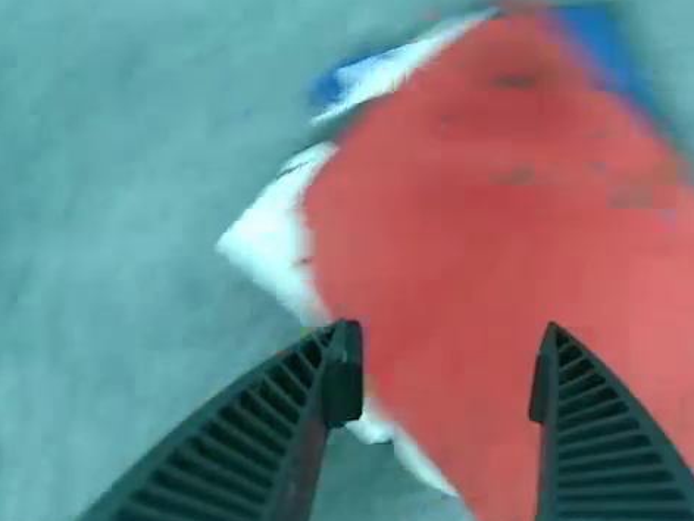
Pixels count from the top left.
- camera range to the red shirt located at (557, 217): 0.224 m.
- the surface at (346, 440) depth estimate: 0.301 m.
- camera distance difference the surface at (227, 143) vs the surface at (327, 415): 0.176 m.
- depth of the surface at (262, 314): 0.299 m.
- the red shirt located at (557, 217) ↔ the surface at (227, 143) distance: 0.151 m.
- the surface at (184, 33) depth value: 0.300 m.
